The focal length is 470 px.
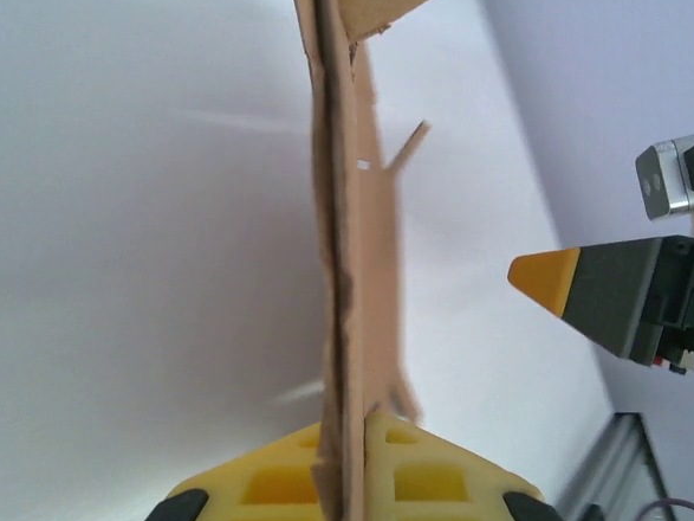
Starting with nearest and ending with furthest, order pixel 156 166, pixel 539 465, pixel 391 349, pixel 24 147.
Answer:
pixel 24 147 → pixel 156 166 → pixel 391 349 → pixel 539 465

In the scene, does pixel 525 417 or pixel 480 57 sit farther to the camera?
pixel 480 57

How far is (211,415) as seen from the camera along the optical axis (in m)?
0.242

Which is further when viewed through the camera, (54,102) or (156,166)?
(156,166)

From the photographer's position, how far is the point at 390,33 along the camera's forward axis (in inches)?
18.53

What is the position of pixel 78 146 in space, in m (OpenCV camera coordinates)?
(-0.134, -0.057, 0.233)

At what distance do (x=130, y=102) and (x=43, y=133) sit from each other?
5.1 cm

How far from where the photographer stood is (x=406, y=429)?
8.2 centimetres

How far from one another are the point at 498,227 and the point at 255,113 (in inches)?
12.52

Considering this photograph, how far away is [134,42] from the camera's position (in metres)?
0.269

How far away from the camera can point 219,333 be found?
0.258 meters

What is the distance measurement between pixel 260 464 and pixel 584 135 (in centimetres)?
69.4

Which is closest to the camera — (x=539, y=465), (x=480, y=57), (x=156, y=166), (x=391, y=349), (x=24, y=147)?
(x=24, y=147)

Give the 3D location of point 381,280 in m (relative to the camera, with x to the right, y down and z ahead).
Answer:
(0.027, 0.015, 0.364)

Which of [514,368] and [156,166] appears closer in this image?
[156,166]

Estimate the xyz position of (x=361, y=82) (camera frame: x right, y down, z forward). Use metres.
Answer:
(0.013, -0.158, 0.414)

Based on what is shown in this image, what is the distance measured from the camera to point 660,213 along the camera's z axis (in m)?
0.263

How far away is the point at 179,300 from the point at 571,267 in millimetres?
212

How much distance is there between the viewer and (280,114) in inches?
13.22

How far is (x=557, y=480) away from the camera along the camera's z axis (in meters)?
0.474

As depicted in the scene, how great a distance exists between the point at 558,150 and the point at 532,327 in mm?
291

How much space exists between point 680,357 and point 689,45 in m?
0.506

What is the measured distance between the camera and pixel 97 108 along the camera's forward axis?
0.800ft
